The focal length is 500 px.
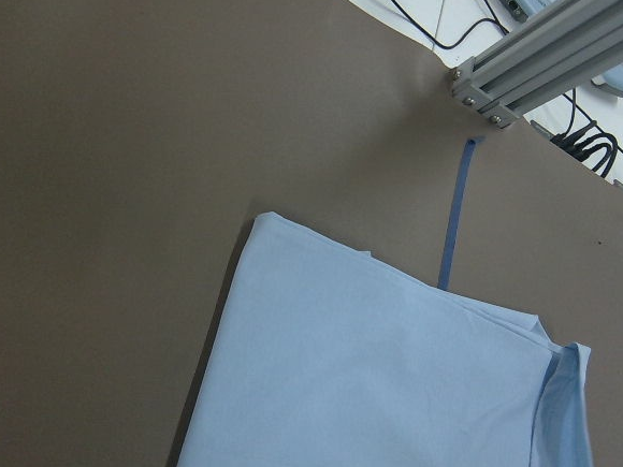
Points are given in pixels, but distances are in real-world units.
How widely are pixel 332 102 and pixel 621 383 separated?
379 millimetres

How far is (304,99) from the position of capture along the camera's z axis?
37.2cm

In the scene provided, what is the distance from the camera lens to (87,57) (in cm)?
30.3

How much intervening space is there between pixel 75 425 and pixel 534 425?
1.117ft

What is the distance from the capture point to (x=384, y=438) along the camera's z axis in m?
0.335

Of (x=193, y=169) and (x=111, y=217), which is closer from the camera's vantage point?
(x=111, y=217)

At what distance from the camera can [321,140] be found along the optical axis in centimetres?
37.1

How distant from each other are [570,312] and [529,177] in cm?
13.2

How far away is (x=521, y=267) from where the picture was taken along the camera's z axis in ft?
1.447

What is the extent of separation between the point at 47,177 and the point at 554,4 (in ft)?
1.192

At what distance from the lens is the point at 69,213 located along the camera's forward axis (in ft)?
0.911

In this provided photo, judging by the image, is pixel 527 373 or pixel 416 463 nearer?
pixel 416 463

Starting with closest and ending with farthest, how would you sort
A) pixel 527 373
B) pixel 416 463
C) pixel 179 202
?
pixel 179 202 < pixel 416 463 < pixel 527 373

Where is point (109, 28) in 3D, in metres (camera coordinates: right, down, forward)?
(-0.127, -0.129, 0.313)

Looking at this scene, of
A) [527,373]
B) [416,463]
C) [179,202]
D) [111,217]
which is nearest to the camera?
[111,217]

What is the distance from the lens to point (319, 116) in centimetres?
37.5

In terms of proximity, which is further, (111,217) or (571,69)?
(571,69)

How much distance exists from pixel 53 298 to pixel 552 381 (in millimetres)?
389

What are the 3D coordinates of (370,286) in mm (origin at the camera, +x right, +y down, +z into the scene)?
(42, 38, 359)

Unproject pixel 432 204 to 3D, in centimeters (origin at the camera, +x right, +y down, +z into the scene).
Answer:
(9.9, -2.4, 40.8)

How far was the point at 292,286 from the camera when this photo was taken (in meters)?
0.330

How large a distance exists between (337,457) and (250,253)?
14.1 cm

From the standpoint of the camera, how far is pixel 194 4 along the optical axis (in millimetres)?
347
